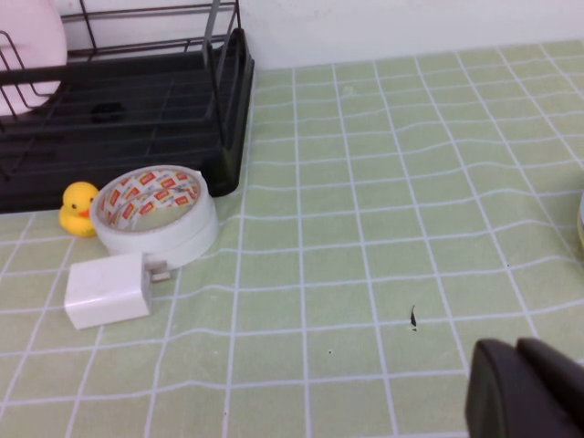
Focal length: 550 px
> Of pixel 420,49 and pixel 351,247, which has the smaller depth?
Pixel 351,247
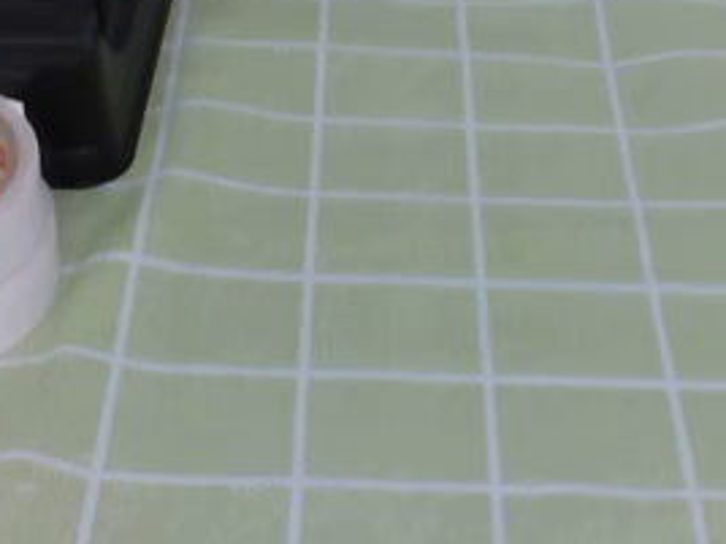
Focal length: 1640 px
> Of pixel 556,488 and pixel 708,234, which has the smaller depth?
Pixel 556,488
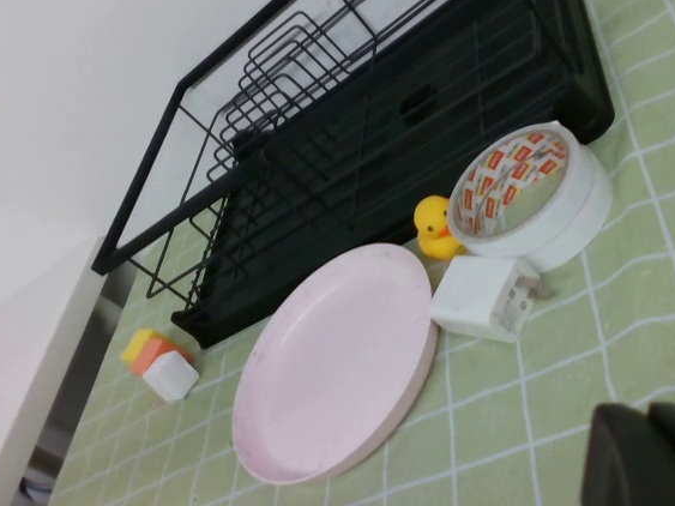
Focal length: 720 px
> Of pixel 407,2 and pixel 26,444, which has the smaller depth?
Pixel 407,2
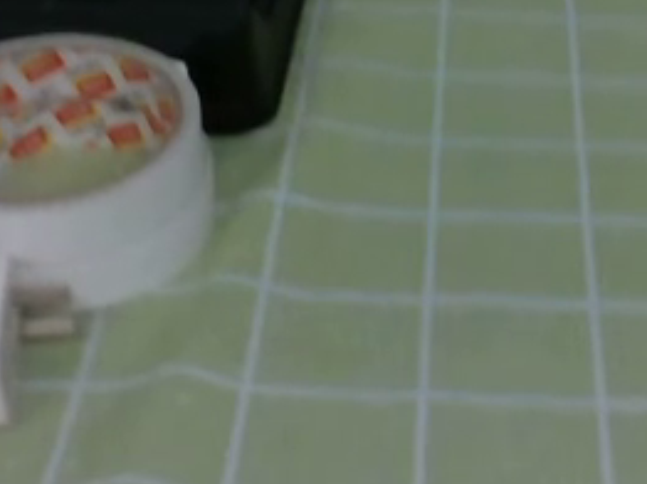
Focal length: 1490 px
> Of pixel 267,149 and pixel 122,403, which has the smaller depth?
Pixel 122,403
